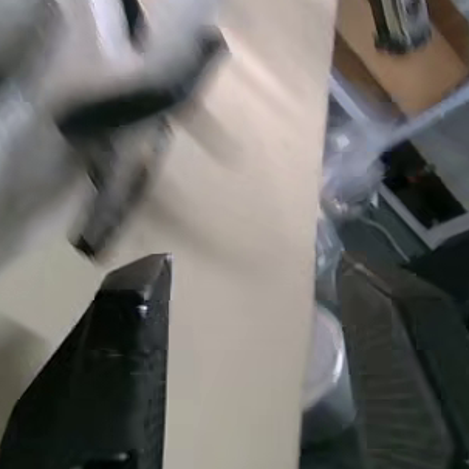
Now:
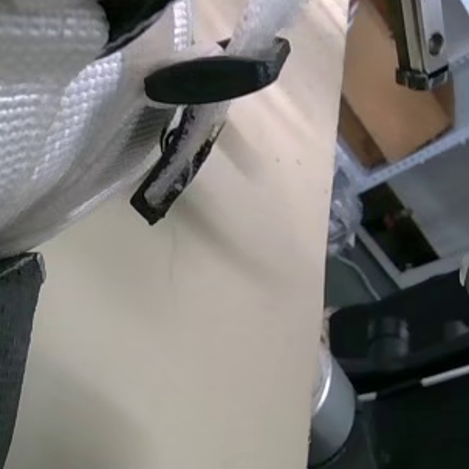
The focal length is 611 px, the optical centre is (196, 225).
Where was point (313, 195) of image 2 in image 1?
[302, 180]
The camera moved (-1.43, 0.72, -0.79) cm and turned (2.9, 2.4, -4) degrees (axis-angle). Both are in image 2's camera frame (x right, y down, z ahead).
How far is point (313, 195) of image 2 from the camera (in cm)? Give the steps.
In image 1: (302, 180)
Lens distortion: small
With the camera's turn undone = (302, 180) rotated by (-2.9, -2.4, 4) degrees = (277, 218)
Disparity in x = 277 - 313 = -36 px
Pixels from centre = 277 - 196 = 81 px
Depth = (focal length * move right - pixels from centre * move ahead) / disparity = (611 * (-1.43) - 81 * (-0.79)) / (-36) = (-873.73 - (-63.99)) / (-36) = -809.74 / (-36) = 22.5 cm
